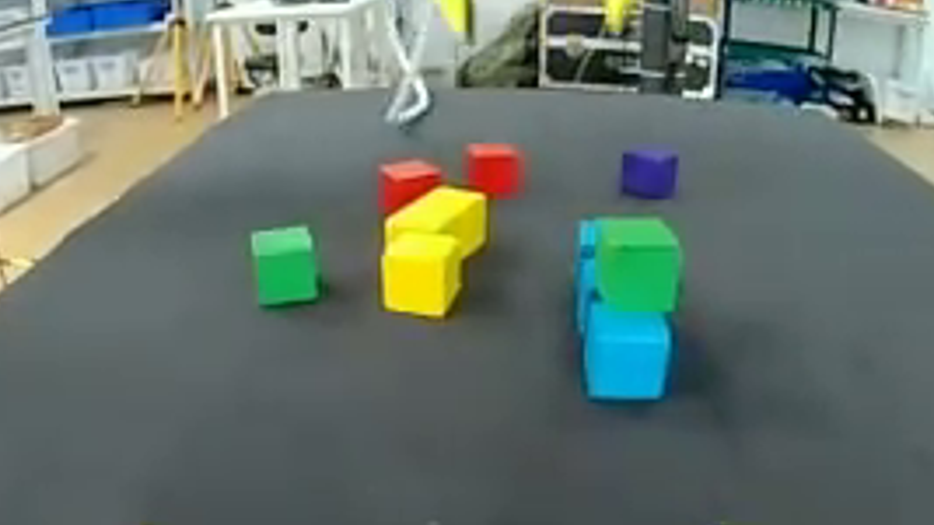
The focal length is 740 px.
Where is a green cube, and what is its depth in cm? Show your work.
Location: (638, 250)
Edges: (640, 218), (640, 313)
Apparent span = 313 − 218 = 95 px
Real span ≈ 3.9 cm
Depth = focal length × real span / apparent span = 740 × 3.9 / 95 = 30.4 cm
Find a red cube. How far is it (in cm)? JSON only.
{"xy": [491, 162], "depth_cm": 50.3}
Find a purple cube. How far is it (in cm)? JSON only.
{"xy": [645, 169], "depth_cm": 50.6}
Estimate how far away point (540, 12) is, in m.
3.938
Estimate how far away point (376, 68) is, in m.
3.535
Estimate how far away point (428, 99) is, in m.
0.748
